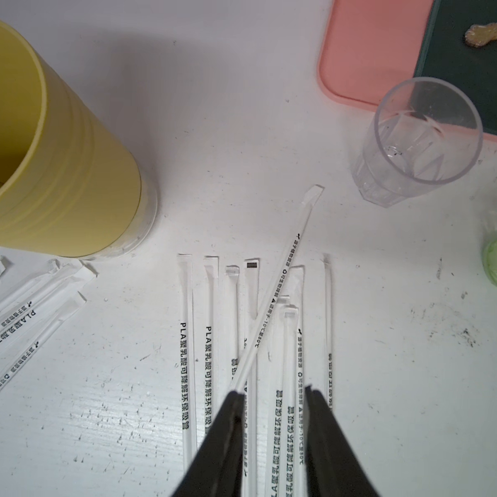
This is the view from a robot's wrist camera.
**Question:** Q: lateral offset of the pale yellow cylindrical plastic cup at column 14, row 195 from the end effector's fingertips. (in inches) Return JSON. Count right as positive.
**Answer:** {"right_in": -5.1}

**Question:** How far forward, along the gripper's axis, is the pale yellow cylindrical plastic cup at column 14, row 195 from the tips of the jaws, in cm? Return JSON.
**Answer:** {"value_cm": 7.2}

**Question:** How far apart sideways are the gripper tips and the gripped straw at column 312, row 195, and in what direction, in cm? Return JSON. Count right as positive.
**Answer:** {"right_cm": 4.2}

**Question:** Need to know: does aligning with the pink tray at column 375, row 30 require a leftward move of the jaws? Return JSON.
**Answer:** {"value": false}

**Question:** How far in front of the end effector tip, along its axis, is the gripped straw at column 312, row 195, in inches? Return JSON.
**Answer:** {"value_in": 8.9}

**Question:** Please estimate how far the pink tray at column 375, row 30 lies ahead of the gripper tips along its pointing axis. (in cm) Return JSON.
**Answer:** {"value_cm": 33.8}

